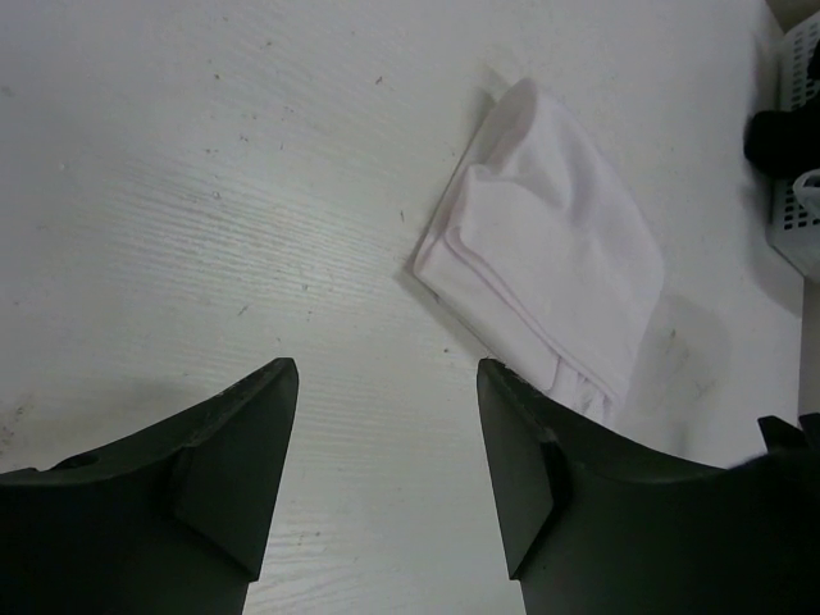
1. Measure the gap from the fingertips to the cloth at (540, 250).
17.8 centimeters
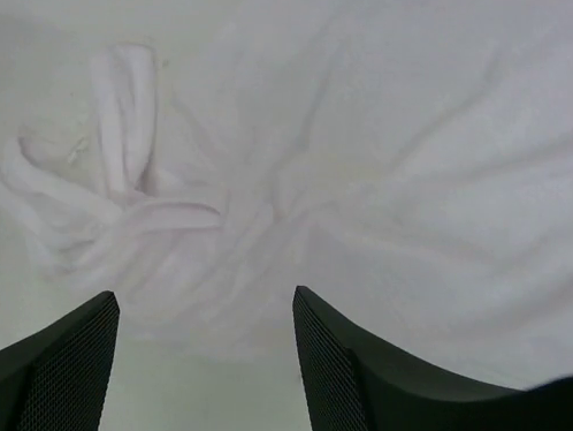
2. Measure the gap from the fingertips to the fabric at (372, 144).
14.8 centimeters
